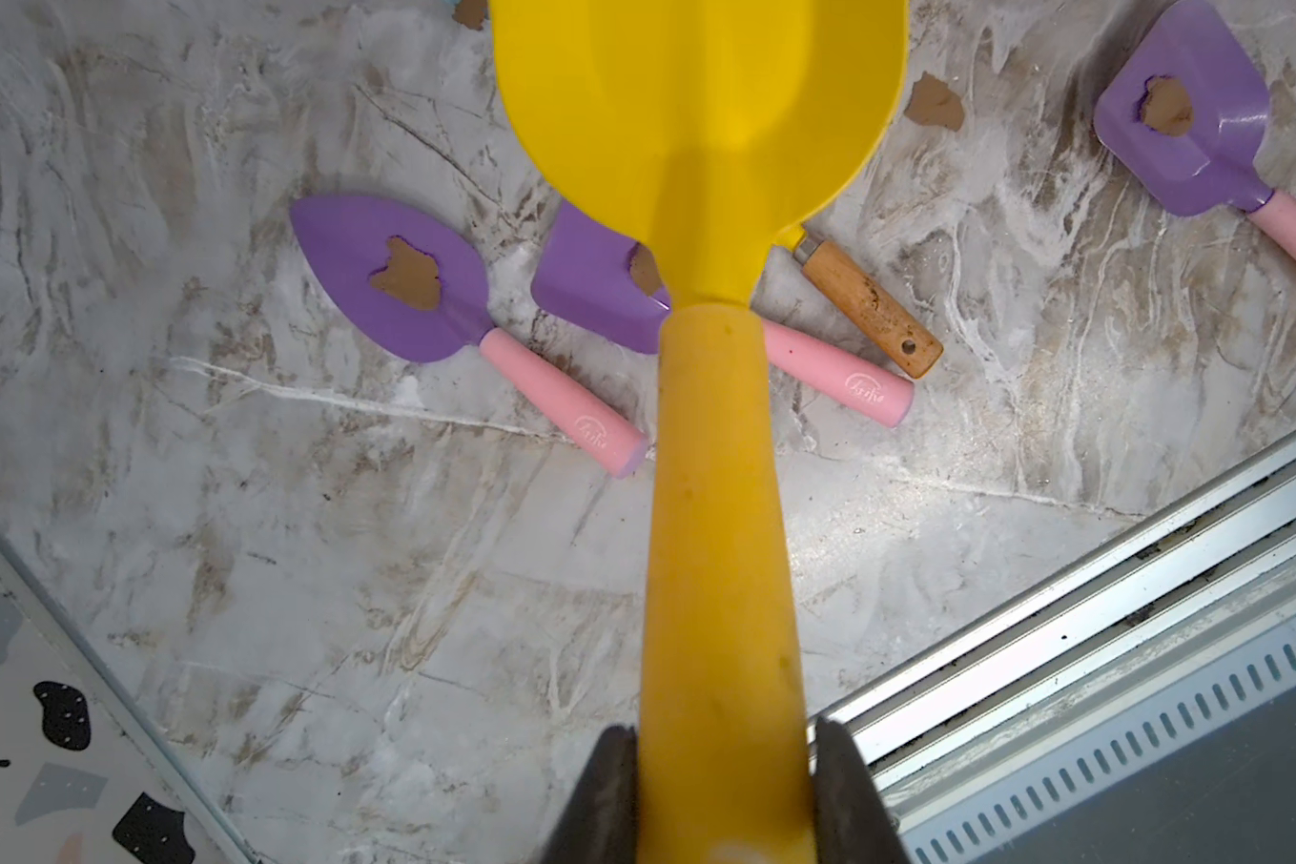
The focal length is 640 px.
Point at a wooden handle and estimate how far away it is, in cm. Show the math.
Position in the image: (868, 306)
Opposite edges: (813, 252), (931, 366)
Size in pixels = sqrt((931 - 813)**2 + (366 - 252)**2) = 164 px
True size ~ 7.9 cm
Distance from the camera = focal length * true size / size in pixels = 640 * 7.9 / 164 = 30.8 cm
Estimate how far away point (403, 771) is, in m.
0.396
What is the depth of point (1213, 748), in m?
0.381
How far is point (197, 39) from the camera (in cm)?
33.0
